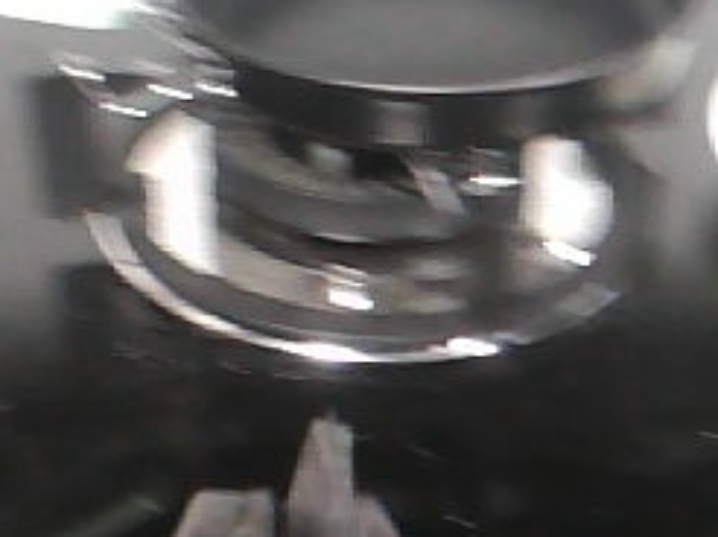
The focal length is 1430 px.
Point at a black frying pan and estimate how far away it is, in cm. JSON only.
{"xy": [398, 1], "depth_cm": 45.9}
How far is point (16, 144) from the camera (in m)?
0.518
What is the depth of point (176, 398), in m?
0.399
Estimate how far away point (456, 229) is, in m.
0.421
